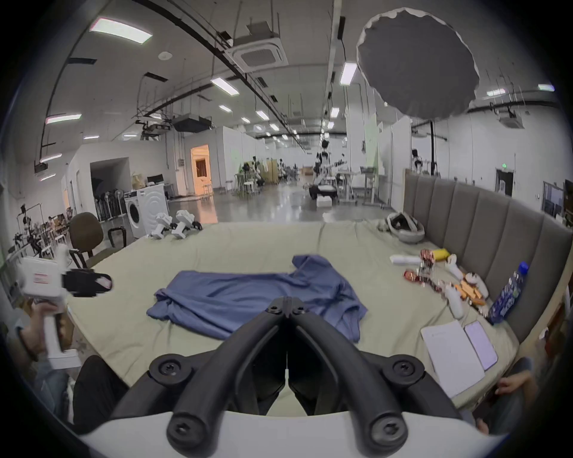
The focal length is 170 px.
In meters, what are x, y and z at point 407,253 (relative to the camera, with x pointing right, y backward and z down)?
(0.548, -0.642, 0.109)

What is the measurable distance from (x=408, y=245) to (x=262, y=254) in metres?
0.720

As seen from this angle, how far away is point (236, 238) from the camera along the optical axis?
93.0 cm

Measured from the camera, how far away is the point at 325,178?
4.392 metres

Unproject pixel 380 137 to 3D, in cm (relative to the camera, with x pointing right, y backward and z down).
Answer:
(232.8, -339.9, -229.9)

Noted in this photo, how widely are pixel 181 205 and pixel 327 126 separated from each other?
6.611 metres

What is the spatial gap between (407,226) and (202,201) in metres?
6.013

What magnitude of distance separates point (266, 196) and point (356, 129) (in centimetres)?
403.0

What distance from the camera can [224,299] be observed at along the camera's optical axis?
18.82 inches

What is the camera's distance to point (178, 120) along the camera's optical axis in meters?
4.939

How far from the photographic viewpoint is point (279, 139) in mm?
6896

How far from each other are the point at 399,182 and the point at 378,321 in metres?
3.113

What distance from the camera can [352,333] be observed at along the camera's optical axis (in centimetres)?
33.7

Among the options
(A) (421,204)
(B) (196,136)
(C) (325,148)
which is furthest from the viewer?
(B) (196,136)

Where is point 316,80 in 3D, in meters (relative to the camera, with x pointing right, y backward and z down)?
(1.216, -5.092, -6.061)

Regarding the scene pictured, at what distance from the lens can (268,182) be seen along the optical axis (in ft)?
23.536

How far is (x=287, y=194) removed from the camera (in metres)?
5.361

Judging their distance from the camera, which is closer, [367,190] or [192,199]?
[367,190]

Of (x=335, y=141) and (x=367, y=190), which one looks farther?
(x=335, y=141)

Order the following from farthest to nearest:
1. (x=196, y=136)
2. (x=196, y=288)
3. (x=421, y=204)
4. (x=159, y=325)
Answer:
(x=196, y=136) > (x=421, y=204) > (x=196, y=288) > (x=159, y=325)

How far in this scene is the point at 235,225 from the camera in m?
1.163

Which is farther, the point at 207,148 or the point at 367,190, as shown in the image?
the point at 207,148

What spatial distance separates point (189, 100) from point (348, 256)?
8.299 meters
